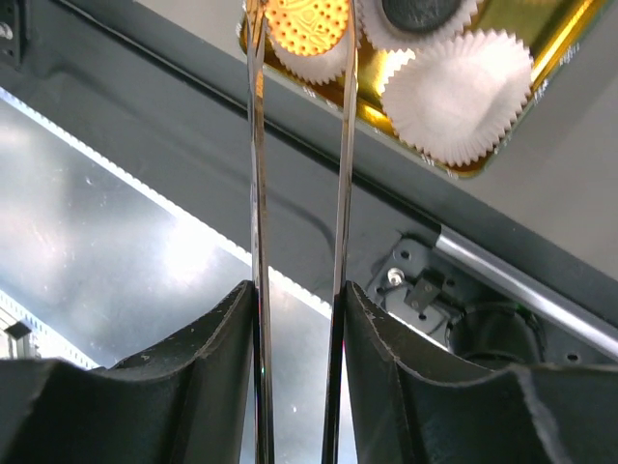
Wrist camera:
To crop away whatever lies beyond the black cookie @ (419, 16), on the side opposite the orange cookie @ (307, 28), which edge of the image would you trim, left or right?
right
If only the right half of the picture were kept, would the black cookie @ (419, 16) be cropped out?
no
